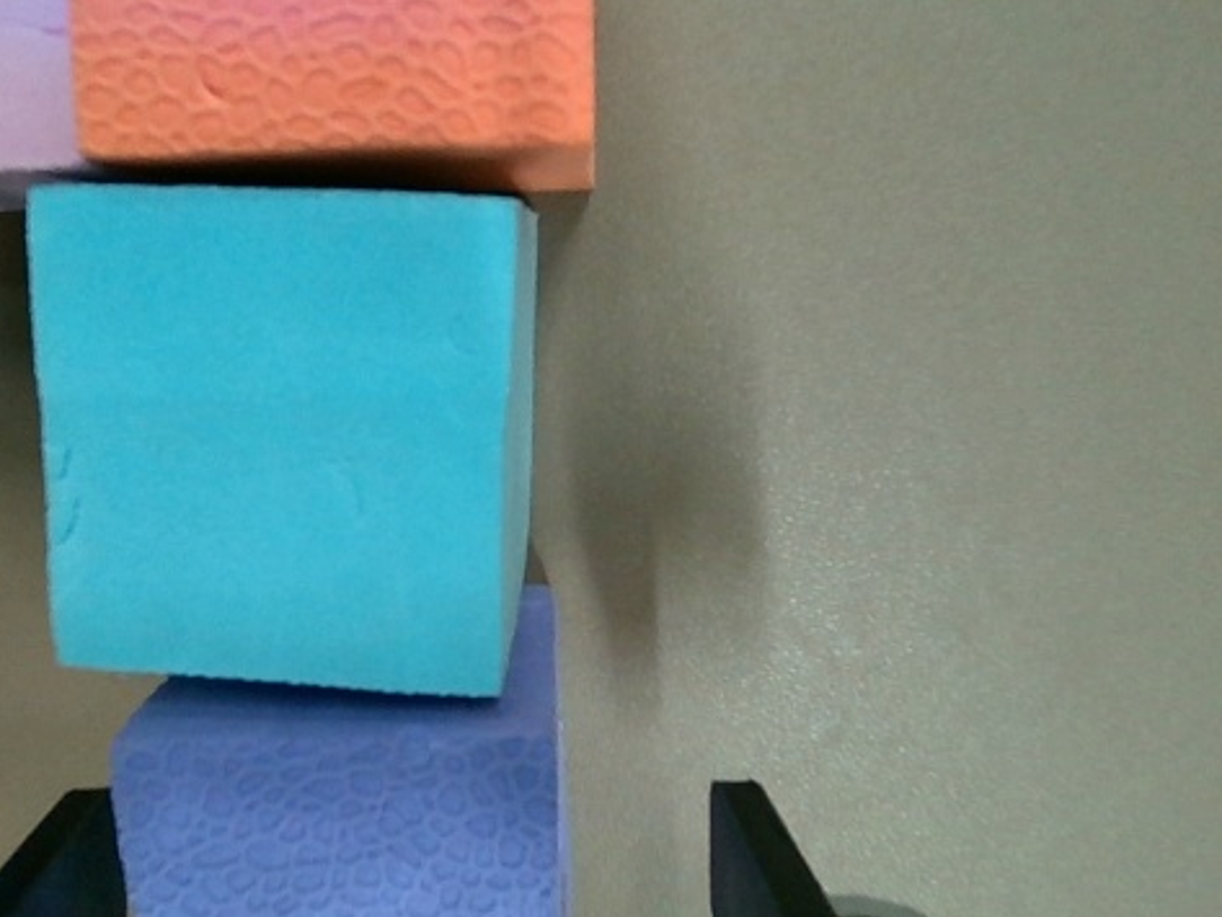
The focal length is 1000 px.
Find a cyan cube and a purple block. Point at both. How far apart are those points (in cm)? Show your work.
Cyan cube: pixel (285, 378), depth ~ 11.7 cm
Purple block: pixel (342, 856), depth ~ 12.6 cm
Difference across the image ~ 6.0 cm
Depth difference = 12.6 - 11.7 = 0.9 cm
Total distance = sqrt(difference across the image**2 + depth difference**2) = sqrt(6.0**2 + 0.9**2) = 6.1 cm
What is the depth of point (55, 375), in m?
0.119
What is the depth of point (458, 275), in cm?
11.3
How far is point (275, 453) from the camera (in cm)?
11.8
